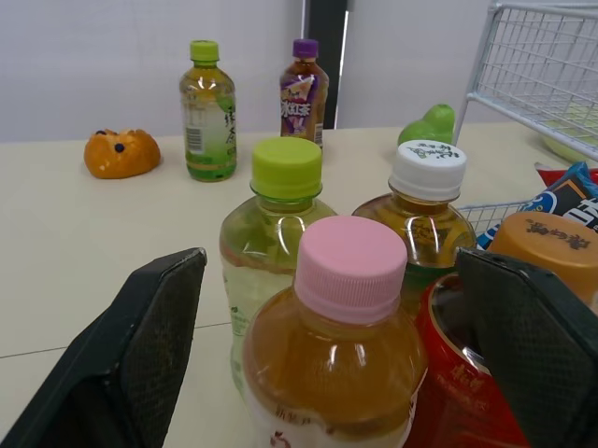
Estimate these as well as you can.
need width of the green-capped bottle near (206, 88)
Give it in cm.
approximately 5.9 cm
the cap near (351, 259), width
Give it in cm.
approximately 2.7 cm
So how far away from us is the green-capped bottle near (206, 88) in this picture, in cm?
approximately 39.9 cm
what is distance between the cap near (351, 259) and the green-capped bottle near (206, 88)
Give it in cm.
approximately 36.2 cm
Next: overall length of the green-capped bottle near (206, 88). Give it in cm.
approximately 15.5 cm
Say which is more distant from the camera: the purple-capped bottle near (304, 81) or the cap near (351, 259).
the purple-capped bottle
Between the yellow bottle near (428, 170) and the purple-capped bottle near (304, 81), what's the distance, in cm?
approximately 33.0 cm
